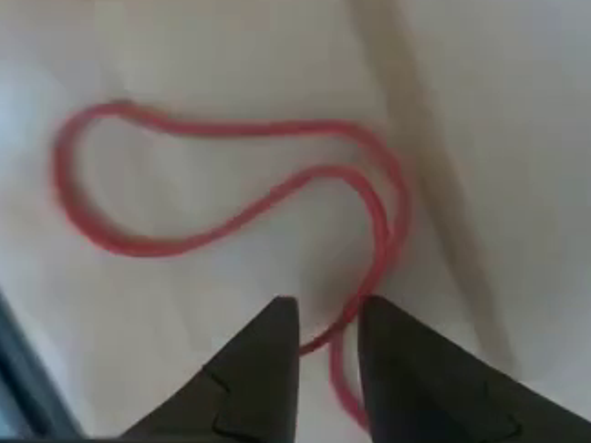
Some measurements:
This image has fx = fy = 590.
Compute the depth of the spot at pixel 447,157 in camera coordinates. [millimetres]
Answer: Depth: 95 mm.
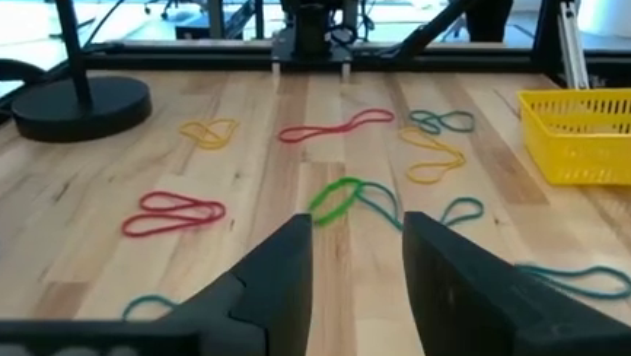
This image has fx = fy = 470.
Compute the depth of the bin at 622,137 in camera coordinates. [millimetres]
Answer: Depth: 393 mm.
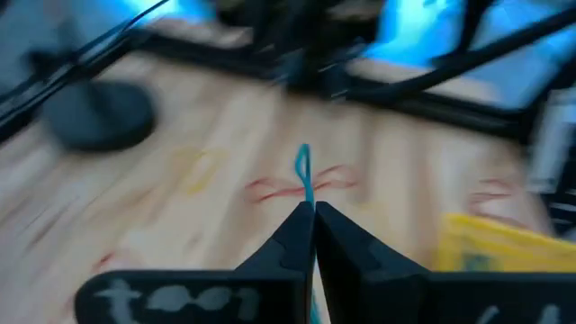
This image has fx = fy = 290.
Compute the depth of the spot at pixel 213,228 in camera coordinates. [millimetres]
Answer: Depth: 333 mm.
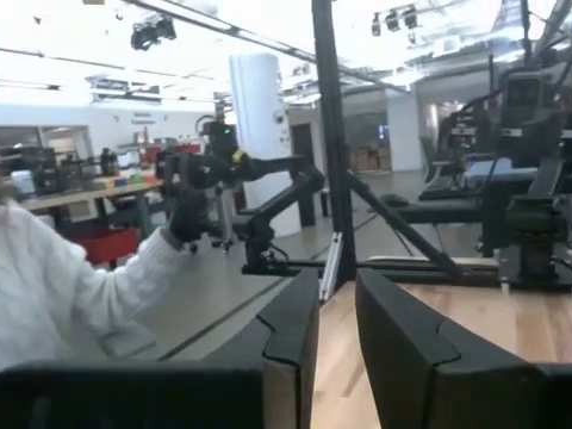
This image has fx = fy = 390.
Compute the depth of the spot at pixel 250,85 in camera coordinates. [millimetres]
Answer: Depth: 4207 mm.
